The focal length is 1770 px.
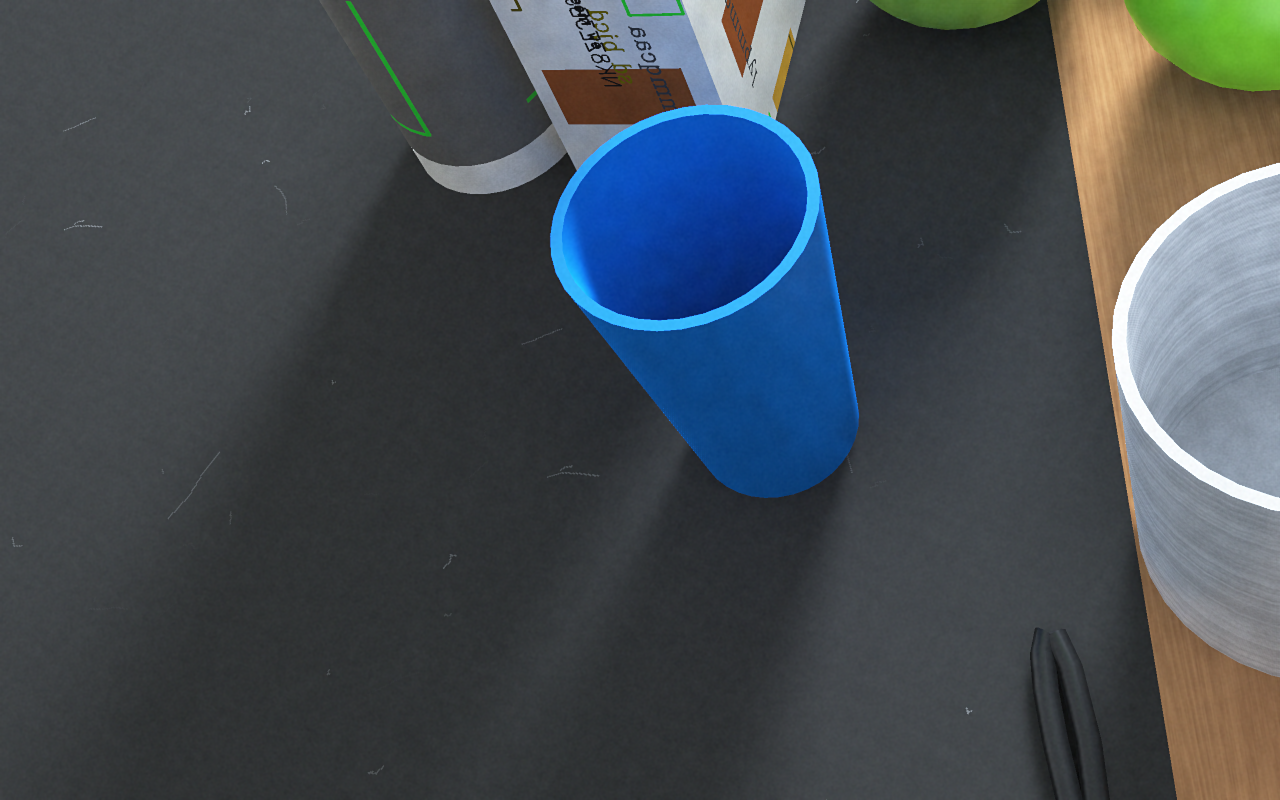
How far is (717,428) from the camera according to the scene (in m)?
0.456

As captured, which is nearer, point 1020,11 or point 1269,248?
point 1269,248

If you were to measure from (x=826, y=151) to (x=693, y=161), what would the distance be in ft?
0.365

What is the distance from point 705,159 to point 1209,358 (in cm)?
13.8

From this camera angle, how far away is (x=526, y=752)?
1.563ft

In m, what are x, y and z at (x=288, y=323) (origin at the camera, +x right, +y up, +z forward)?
(-0.116, 0.025, 0.583)

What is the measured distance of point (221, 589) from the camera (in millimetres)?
535

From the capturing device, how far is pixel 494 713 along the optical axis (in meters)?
0.486

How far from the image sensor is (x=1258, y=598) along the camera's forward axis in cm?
39.7

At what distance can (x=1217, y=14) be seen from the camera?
47.3 centimetres

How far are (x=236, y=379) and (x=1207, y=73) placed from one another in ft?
1.026

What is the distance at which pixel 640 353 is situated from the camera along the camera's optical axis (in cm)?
42.5

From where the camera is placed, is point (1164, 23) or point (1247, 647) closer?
point (1247, 647)

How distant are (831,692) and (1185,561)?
0.100 meters

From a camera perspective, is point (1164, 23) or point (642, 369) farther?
point (1164, 23)

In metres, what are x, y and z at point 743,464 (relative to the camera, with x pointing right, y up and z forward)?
(0.028, -0.017, 0.476)

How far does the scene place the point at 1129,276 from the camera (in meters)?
0.397
